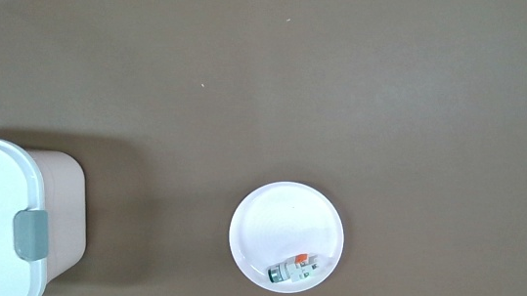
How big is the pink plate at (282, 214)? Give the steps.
Real span: about 18.6 cm
Opposite edges: (229, 237), (343, 237)
Span in pixels = 343 - 229 = 114 px
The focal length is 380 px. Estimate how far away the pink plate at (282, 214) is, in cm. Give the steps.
Depth = focal length * real span / span in pixels = 380 * 18.6 / 114 = 62.0 cm
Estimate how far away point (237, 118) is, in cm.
60.4
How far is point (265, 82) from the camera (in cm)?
59.5
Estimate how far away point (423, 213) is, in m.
0.61
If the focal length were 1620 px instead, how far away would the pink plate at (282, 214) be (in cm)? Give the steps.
Depth = focal length * real span / span in pixels = 1620 * 18.6 / 114 = 264.3 cm
